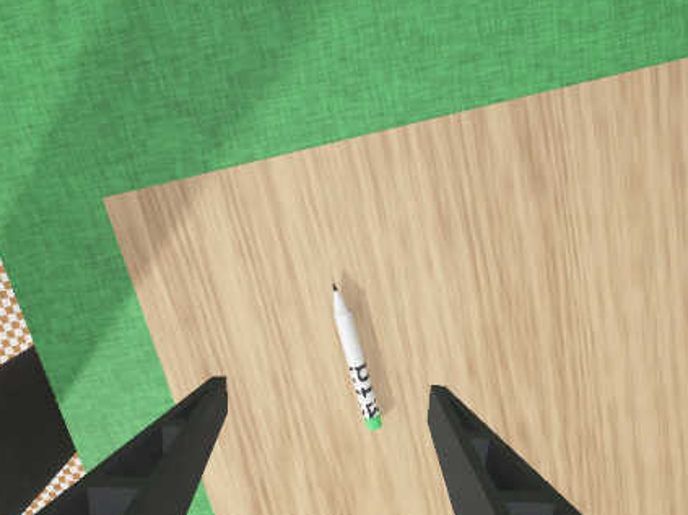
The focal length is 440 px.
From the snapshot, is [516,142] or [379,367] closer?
[516,142]

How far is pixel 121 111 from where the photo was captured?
0.224 metres

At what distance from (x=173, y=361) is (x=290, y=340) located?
2.67 inches

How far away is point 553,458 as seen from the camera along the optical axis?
27.2cm

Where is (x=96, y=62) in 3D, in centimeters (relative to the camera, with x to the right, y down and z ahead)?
(-12.1, -9.6, 21.9)

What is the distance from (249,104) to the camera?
8.87 inches

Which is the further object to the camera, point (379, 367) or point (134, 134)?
point (379, 367)

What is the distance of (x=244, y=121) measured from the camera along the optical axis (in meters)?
0.227

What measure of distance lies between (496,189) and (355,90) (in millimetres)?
91

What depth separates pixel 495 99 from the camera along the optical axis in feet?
0.752

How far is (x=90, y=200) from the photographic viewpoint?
0.232 metres

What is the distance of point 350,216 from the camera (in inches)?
9.36

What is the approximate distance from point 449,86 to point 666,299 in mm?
175

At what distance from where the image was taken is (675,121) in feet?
0.768

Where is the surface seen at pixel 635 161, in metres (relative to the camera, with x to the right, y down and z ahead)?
(0.156, -0.051, 0.237)

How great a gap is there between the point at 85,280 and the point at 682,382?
1.154ft

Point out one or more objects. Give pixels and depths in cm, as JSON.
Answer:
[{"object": "pen", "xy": [357, 361], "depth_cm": 24.4}]
